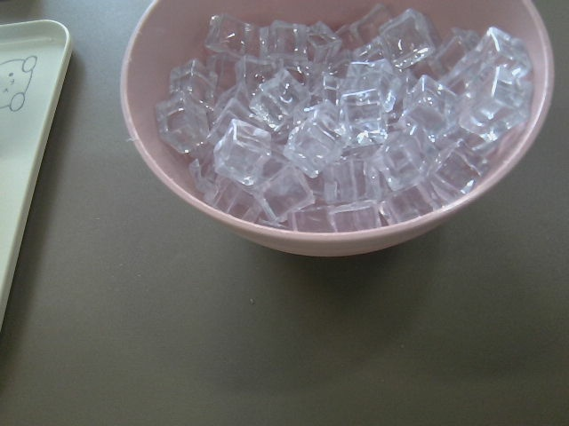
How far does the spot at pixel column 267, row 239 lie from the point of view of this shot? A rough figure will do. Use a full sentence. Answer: As far as I can tell, the spot at pixel column 267, row 239 is 0.17 m from the camera.
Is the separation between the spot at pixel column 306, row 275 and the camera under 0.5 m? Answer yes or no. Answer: Yes
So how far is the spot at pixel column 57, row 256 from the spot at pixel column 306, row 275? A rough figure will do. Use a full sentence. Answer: distance from the spot at pixel column 57, row 256 to the spot at pixel column 306, row 275 is roughly 0.17 m
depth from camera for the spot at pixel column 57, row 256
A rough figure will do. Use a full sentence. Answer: The distance between the lens and the spot at pixel column 57, row 256 is 0.28 m.
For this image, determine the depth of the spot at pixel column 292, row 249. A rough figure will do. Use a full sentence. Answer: The spot at pixel column 292, row 249 sits 0.19 m from the camera.
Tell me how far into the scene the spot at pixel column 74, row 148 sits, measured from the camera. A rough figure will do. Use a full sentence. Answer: The range from the camera to the spot at pixel column 74, row 148 is 0.31 m.
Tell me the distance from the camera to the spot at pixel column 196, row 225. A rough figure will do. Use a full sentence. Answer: The camera sees the spot at pixel column 196, row 225 at a depth of 0.27 m.
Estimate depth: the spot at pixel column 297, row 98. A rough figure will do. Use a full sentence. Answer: The photo places the spot at pixel column 297, row 98 at a depth of 0.23 m.
